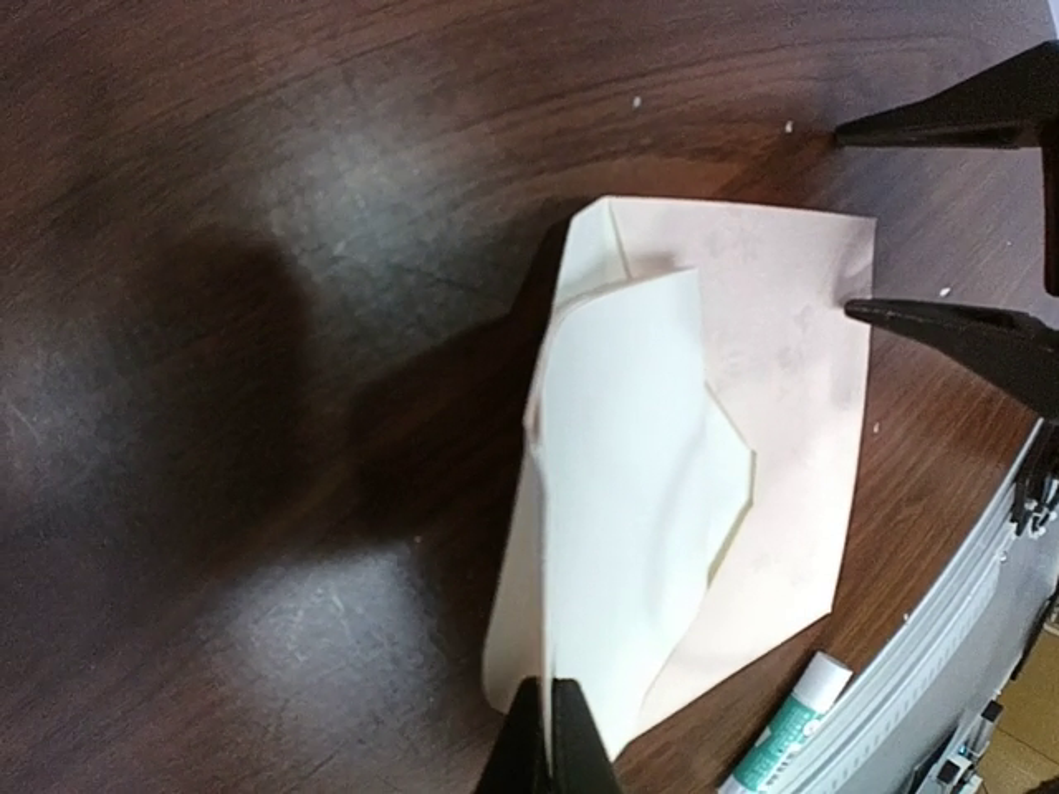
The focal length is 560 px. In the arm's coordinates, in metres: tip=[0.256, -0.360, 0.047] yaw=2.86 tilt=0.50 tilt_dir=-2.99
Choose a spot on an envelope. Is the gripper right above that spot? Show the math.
Envelope: at (692, 422)
Going straight down, the gripper lands at: (474, 597)
Gap right in the picture ~ 0.059 m
Gap up in the picture ~ 0.039 m
Picture right, in the arm's axes = (cos(yaw), sin(yaw)) = (cos(2.86), sin(2.86)) = (-0.961, 0.278)
Picture up, in the arm's axes = (-sin(yaw), cos(yaw)) = (-0.278, -0.961)
Move = gap right * picture right + gap up * picture up = 0.059 * (-0.961, 0.278) + 0.039 * (-0.278, -0.961) = (-0.068, -0.021) m
Target = tip + move = (0.256, -0.360) + (-0.068, -0.021) = (0.188, -0.381) m
Length of the move = sqrt((-0.068)**2 + (-0.021)**2) = 0.071 m
Lined up (within 0.02 m)? 0.071 >= 0.02, so no
